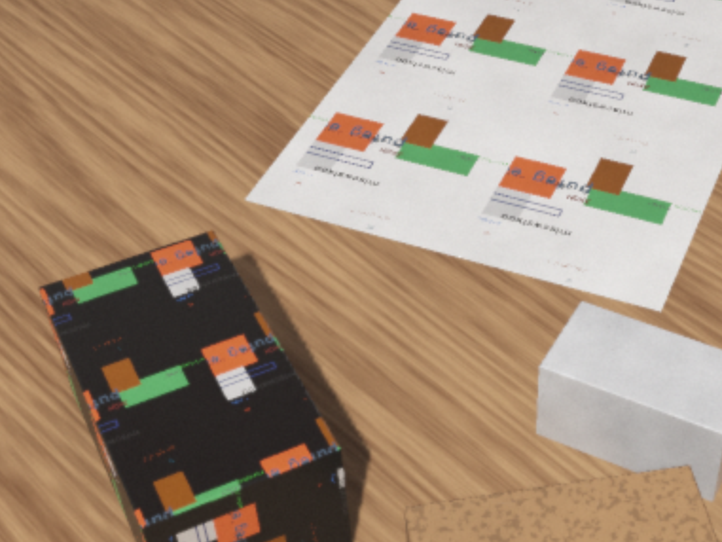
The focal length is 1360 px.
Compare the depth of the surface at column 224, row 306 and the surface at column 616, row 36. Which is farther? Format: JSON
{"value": "surface at column 616, row 36"}
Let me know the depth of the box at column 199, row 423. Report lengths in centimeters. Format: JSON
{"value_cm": 48.7}
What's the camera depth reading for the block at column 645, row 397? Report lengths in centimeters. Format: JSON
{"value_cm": 50.8}
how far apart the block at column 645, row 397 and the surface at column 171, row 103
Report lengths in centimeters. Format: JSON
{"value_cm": 33.4}
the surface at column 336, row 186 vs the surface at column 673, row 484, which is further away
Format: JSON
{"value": "surface at column 336, row 186"}
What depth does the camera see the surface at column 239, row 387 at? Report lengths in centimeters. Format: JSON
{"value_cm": 49.8}
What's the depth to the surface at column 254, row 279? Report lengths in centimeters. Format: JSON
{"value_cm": 63.0}
